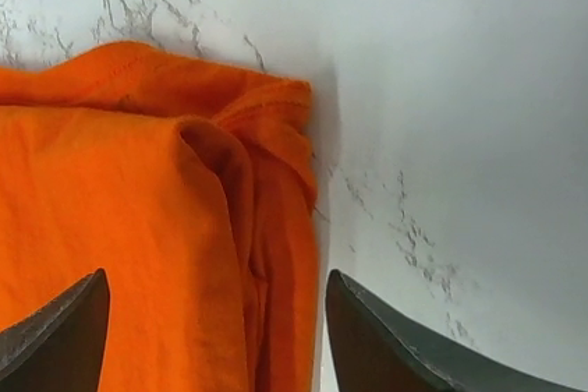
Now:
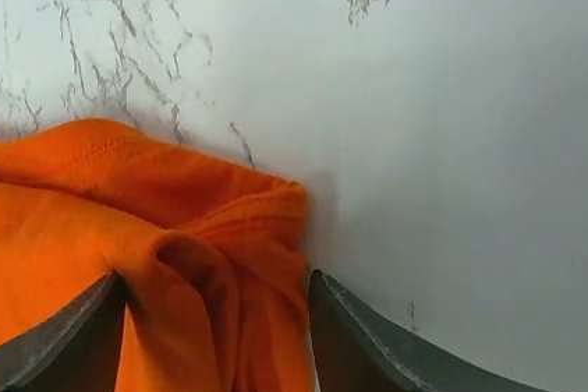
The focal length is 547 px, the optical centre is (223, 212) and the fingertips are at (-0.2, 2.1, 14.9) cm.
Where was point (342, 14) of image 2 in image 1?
out of view
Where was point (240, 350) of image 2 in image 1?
[255, 226]
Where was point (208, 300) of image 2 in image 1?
[225, 183]
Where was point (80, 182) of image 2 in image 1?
[112, 94]
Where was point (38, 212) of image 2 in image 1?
[72, 123]
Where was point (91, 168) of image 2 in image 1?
[123, 80]
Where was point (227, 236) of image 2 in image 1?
[244, 121]
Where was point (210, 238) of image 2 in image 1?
[228, 125]
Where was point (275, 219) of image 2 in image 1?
[286, 104]
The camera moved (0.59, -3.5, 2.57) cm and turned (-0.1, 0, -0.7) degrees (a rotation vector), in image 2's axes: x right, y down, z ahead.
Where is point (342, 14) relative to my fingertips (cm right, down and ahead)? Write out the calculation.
Same point in image 1: out of view, so can't triangulate
Depth: about 14.2 cm
Right of the camera = (x - centre x) * depth / focal length = (342 - 223) * 14.2 / 547 = 3.1 cm
Down from the camera = (y - centre y) * depth / focal length = (14 - 212) * 14.2 / 547 = -5.1 cm
Offset = (right, down, depth) - fingertips = (3.1, -5.1, 14.2) - (-0.2, 2.1, 14.9) = (3.3, -7.2, -0.7) cm
Between the fingers? no
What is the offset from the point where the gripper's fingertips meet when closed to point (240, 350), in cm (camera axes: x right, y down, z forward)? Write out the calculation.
Same point in image 1: (255, 226)
Lens distortion: small
Without the rotation = (255, 226) rotated by (0.1, 0, 0.7) degrees = (255, 225)
Disparity in y = 225 - 350 = -125 px
Pixels from centre = 225 - 212 = 13 px
Depth = (focal length * move down - pixels from centre * move ahead) / disparity = (547 * (-3.5) - 13 * 2.57) / (-125) = (-1914.5 - 33.41) / (-125) = -1947.91 / (-125) = 15.6 cm
Right of the camera = (x - centre x) * depth / focal length = (240 - 223) * 15.6 / 547 = 0.5 cm
Down from the camera = (y - centre y) * depth / focal length = (350 - 212) * 15.6 / 547 = 3.9 cm
Offset = (right, down, depth) - fingertips = (0.5, 3.9, 15.6) - (-0.2, 2.1, 14.9) = (0.7, 1.8, 0.7) cm
Between the fingers? maybe
